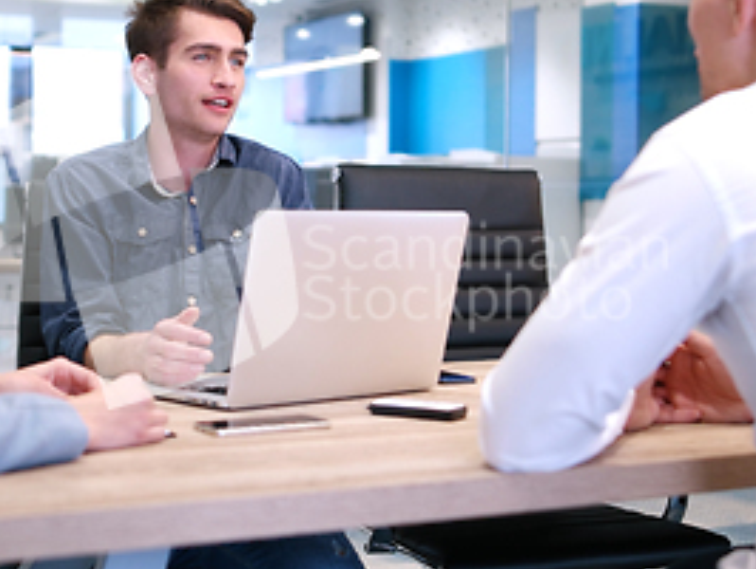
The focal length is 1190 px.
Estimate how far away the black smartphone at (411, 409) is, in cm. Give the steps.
Edges: (368, 405), (466, 413)
Physical size parallel to the image plane ≈ 12.9 cm
Apparent size = sqrt((466 - 368)^2 + (413 - 405)^2) = 98 px
Distance = focal length * physical size / apparent size = 1190 * 12.9 / 98 = 156.6 cm
